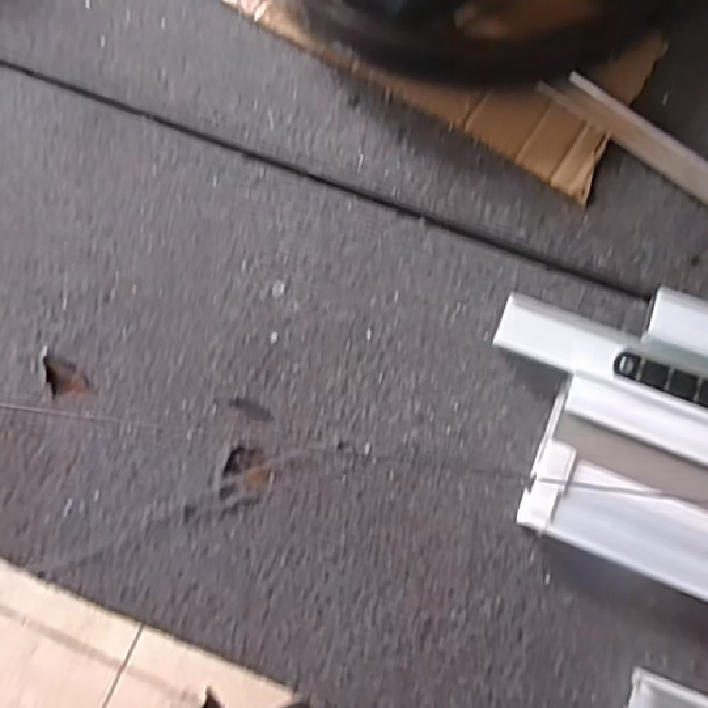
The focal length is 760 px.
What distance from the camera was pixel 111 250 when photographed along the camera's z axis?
0.451m

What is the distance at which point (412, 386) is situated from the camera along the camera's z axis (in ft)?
1.398

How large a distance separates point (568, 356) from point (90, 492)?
0.264 metres

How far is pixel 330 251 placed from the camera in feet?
1.452

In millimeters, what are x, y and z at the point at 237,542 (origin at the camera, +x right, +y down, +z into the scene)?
(-59, 95, 419)

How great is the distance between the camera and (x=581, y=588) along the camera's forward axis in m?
0.400

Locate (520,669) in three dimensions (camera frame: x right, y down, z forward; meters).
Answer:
(0.084, 0.154, 0.398)

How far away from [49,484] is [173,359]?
0.293 feet

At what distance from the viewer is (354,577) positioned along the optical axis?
0.412 m

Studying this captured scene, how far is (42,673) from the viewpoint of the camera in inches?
54.57

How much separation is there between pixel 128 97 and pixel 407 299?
220mm

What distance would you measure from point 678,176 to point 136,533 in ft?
1.208

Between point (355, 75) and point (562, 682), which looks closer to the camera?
point (562, 682)

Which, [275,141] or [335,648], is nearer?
[335,648]

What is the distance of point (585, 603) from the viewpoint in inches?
15.70

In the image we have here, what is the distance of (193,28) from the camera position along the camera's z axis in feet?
1.568

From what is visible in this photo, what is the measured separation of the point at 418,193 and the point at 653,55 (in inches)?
7.12

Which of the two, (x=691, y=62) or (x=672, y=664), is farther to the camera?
(x=691, y=62)

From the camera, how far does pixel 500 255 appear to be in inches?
17.15

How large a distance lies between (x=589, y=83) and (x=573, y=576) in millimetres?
288

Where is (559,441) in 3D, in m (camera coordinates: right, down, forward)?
(0.107, 0.043, 0.392)
